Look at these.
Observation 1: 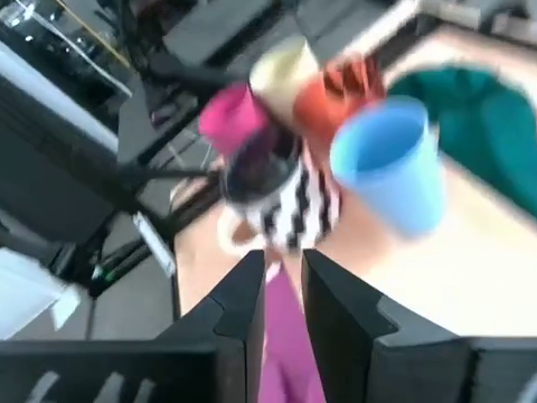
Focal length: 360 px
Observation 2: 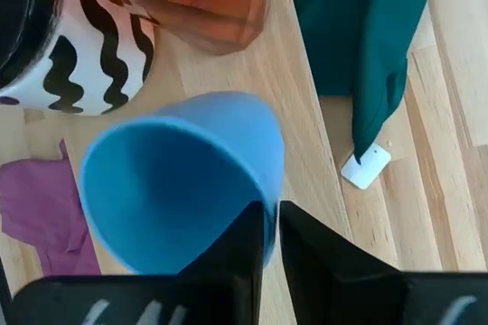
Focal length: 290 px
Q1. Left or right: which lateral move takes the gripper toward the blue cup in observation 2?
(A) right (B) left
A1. B

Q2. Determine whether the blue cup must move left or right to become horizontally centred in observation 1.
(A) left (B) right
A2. A

